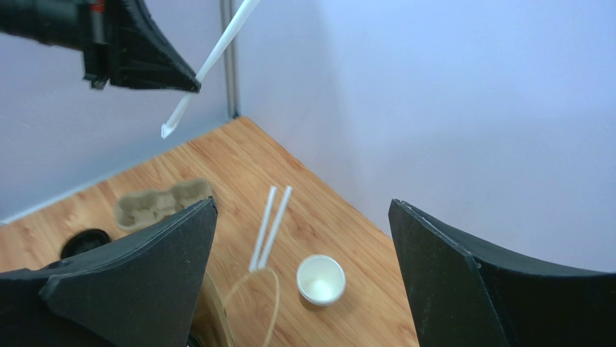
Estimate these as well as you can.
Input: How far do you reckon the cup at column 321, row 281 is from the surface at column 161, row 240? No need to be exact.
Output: 51 cm
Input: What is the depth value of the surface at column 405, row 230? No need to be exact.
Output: 13 cm
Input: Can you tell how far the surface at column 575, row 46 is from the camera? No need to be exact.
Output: 35 cm
